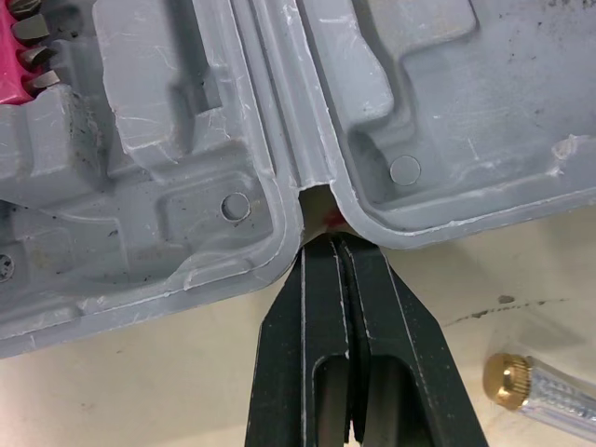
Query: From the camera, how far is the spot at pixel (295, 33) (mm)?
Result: 85 mm from the camera.
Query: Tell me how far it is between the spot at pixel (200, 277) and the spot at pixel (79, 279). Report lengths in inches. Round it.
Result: roughly 2 in
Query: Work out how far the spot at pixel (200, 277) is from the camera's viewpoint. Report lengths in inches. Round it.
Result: 3 in, roughly.
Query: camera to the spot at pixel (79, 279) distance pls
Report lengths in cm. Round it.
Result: It's roughly 10 cm from the lens.
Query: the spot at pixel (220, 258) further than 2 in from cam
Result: yep
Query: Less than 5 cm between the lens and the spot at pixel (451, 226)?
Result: nope
